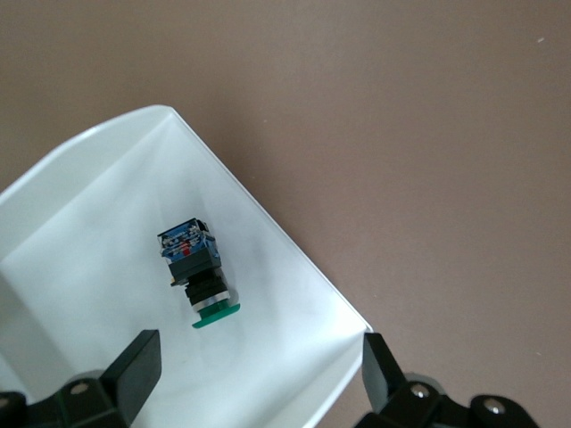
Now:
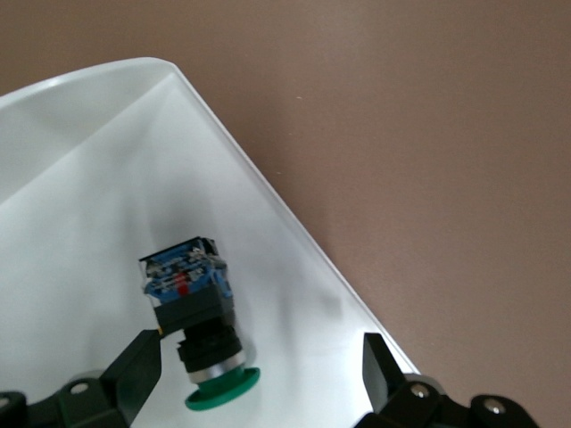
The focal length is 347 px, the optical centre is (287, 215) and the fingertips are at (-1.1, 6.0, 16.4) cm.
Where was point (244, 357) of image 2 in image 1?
[228, 295]
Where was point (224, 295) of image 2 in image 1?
[213, 255]
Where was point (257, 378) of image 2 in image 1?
[238, 308]
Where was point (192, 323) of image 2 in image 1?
[193, 273]
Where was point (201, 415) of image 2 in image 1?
[200, 330]
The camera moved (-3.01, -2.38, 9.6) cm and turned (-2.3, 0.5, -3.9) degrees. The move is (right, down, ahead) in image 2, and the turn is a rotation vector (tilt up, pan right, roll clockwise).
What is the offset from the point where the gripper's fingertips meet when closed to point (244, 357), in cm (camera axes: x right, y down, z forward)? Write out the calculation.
In image 1: (228, 295)
Lens distortion: small
Without the rotation = (228, 295) rotated by (2.3, -0.5, 3.9) degrees = (221, 276)
Parallax in y = 276 − 357 = -81 px
Pixels from centre = 276 − 215 = 61 px
Depth = (focal length × move down − pixels from centre × move ahead) / parallax = (347 × (-2.38) − 61 × 9.6) / (-81) = (-825.86 − 585.6) / (-81) = -1411.46 / (-81) = 17.4 cm
Right of the camera = (x − centre x) × depth / focal length = (244 − 287) × 17.4 / 347 = -2.2 cm
Down from the camera = (y − centre y) × depth / focal length = (357 − 215) × 17.4 / 347 = 7.1 cm
Offset = (right, down, depth) − fingertips = (-2.2, 7.1, 17.4) − (-1.1, 6.0, 16.4) = (-1.1, 1.1, 1.0) cm
Between the fingers? maybe
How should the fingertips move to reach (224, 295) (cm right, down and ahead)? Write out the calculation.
In image 1: (213, 255)
Lens distortion: small
Without the rotation = (213, 255) rotated by (2.3, -0.5, 3.9) degrees = (208, 236)
Parallax in y = 236 − 295 = -59 px
Pixels from centre = 236 − 215 = 21 px
Depth = (focal length × move down − pixels from centre × move ahead) / parallax = (347 × (-2.38) − 21 × 9.6) / (-59) = (-825.86 − 201.6) / (-59) = -1027.46 / (-59) = 17.4 cm
Right of the camera = (x − centre x) × depth / focal length = (224 − 287) × 17.4 / 347 = -3.2 cm
Down from the camera = (y − centre y) × depth / focal length = (295 − 215) × 17.4 / 347 = 4.0 cm
Offset = (right, down, depth) − fingertips = (-3.2, 4.0, 17.4) − (-1.1, 6.0, 16.4) = (-2.1, -2.0, 1.0) cm
Between the fingers? maybe
